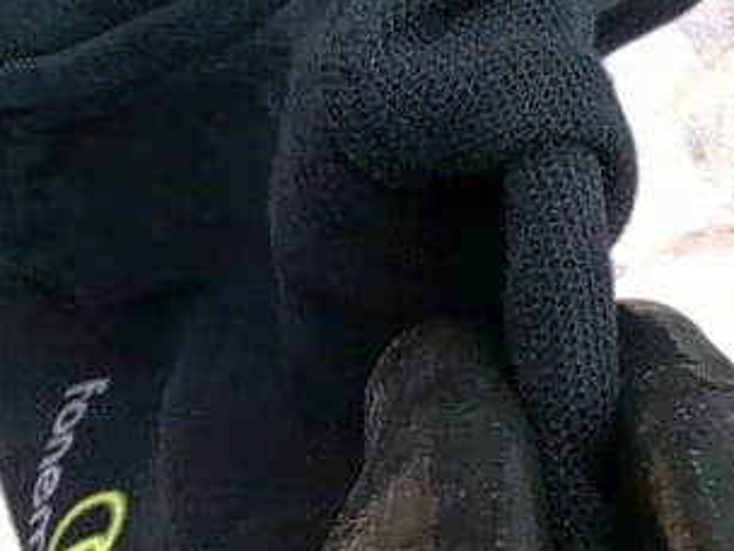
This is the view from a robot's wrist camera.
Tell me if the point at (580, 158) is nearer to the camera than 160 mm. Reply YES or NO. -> YES
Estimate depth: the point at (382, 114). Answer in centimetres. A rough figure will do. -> 8
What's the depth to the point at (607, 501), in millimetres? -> 68
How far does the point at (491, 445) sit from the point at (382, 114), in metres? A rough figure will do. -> 0.03
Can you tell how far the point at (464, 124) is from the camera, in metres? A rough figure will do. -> 0.08
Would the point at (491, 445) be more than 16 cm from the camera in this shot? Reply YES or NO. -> NO
